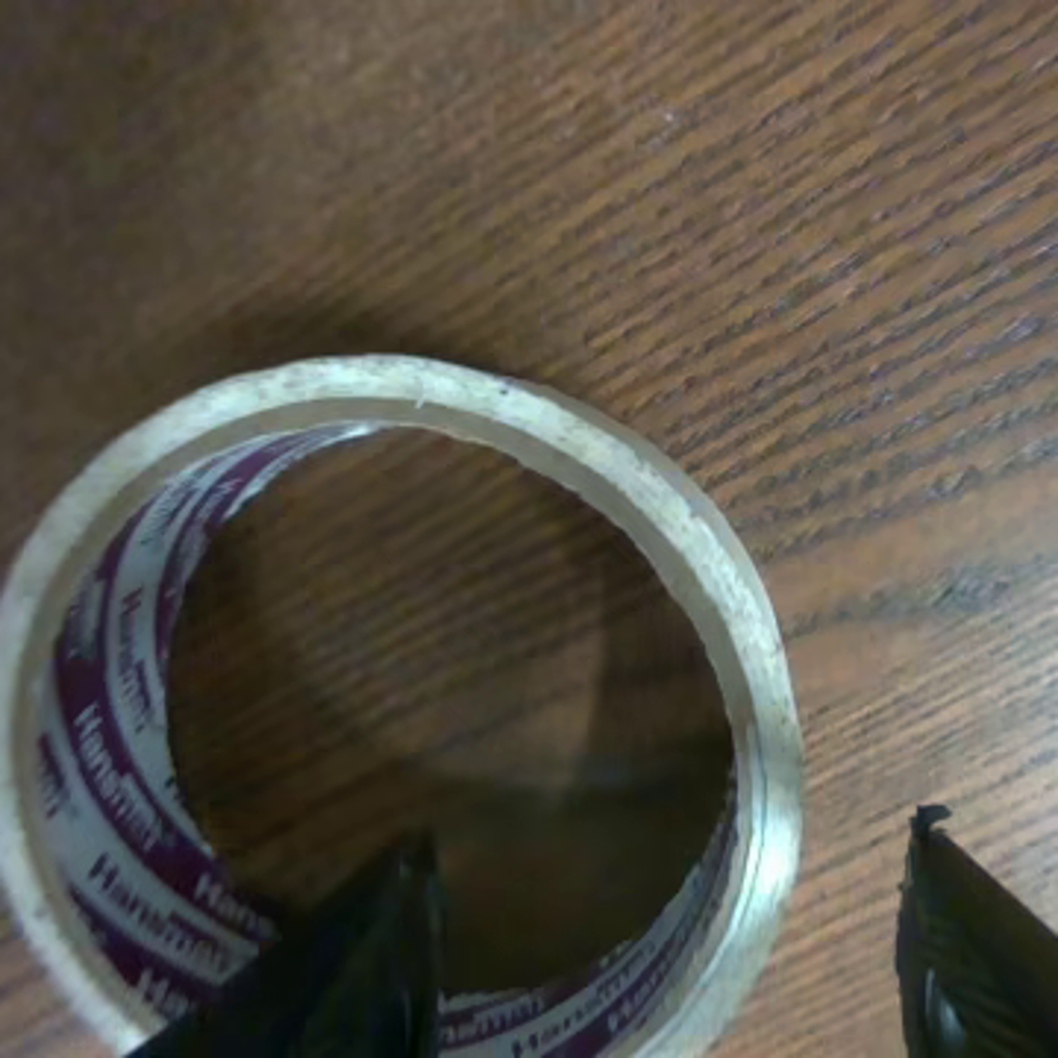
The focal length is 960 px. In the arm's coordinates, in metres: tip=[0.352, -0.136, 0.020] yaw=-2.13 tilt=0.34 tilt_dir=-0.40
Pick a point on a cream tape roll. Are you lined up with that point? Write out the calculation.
Cream tape roll: at (142, 930)
Where the gripper would land: (686, 771)
Error right in the image ≈ -0.065 m
Error up in the image ≈ -0.016 m
Image right, in the arm's axes = (cos(yaw), sin(yaw)) = (cos(-2.13), sin(-2.13)) = (-0.531, -0.848)
Image up, in the arm's axes = (-sin(yaw), cos(yaw)) = (0.848, -0.531)
Move = error right × image right + error up × image up = -0.065 × (-0.531, -0.848) + (-0.016) × (0.848, -0.531) = (0.021, 0.064) m
New position = tip + move = (0.352, -0.136) + (0.021, 0.064) = (0.373, -0.072) m
Length of the move = √(0.021² + 0.064²) = 0.067 m
Lined up (within 0.02 m)? 0.067 ≥ 0.02, so no
